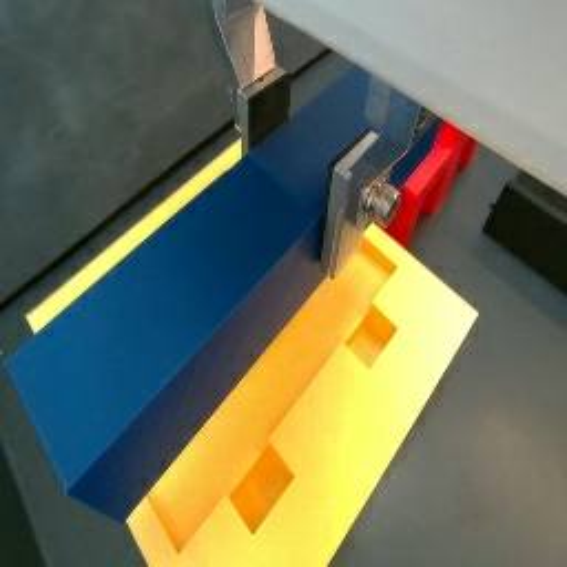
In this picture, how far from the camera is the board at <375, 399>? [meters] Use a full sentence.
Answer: Along the camera's viewing axis, the board at <375, 399> is 0.216 m out.
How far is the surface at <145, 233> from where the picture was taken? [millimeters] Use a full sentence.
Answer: In this image, the depth of the surface at <145, 233> is roughly 279 mm.
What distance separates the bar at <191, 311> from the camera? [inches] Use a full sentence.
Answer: From the viewpoint of this photo, the bar at <191, 311> is 4.4 in away.
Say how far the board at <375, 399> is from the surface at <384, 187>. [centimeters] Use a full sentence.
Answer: The vector from the board at <375, 399> to the surface at <384, 187> has a length of 12.8 cm.
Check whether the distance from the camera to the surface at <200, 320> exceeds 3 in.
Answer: Yes.
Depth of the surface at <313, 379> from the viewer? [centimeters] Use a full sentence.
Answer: From the viewpoint of this photo, the surface at <313, 379> is 22.4 cm away.
